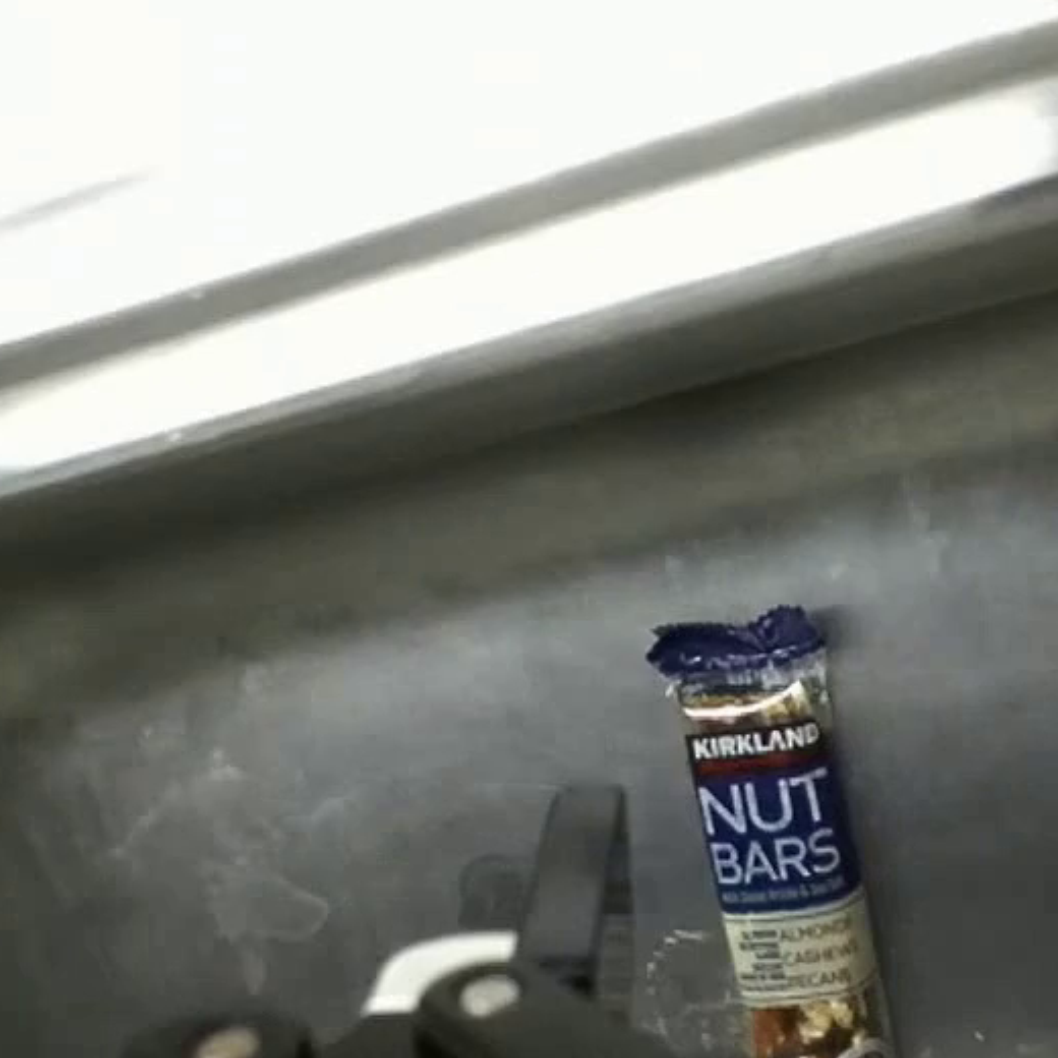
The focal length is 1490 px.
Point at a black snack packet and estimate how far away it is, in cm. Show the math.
Pixel: (776, 851)
Opposite edges: (714, 895), (862, 869)
Size in pixels = √((862 - 714)² + (895 - 869)²) = 150 px
Physical size ≈ 3.6 cm
Depth = focal length · physical size / size in pixels = 1490 · 3.6 / 150 = 35.8 cm
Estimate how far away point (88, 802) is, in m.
0.397
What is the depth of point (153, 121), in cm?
22.8
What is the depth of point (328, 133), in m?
0.223
